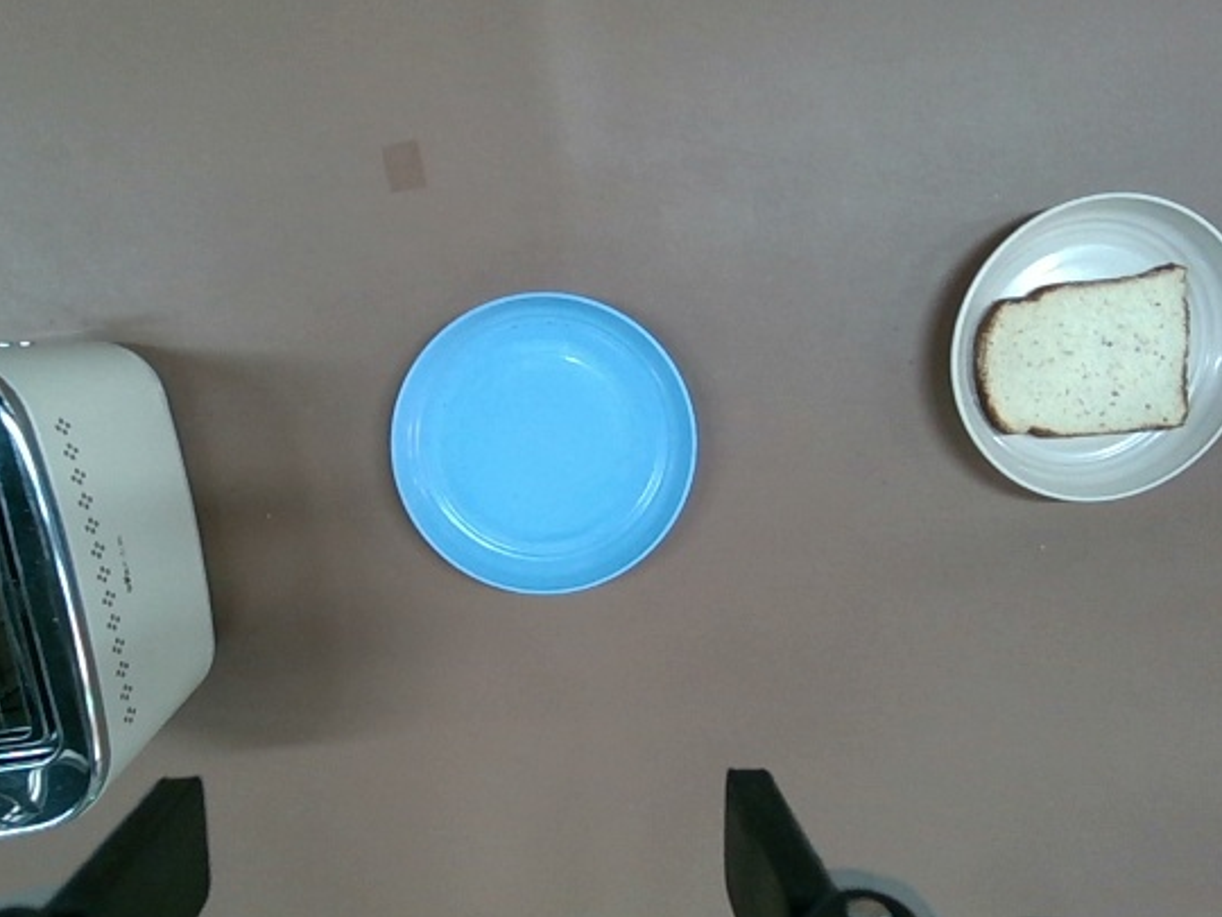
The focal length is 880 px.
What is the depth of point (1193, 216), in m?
0.548
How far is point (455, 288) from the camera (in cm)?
57.9
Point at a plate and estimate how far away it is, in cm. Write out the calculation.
Location: (1087, 467)
Edges: (1097, 195), (1097, 499)
Span in the image = 499 - 195 = 304 px
True span ≈ 19.8 cm
Distance from the camera = focal length × true span / span in the image = 880 × 19.8 / 304 = 57.3 cm
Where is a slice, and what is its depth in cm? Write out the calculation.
Location: (1082, 349)
Edges: (977, 363), (1189, 346)
Span in the image = √((1189 - 977)² + (363 - 346)²) = 213 px
True span ≈ 13.7 cm
Distance from the camera = focal length × true span / span in the image = 880 × 13.7 / 213 = 56.6 cm
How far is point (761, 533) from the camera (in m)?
0.607
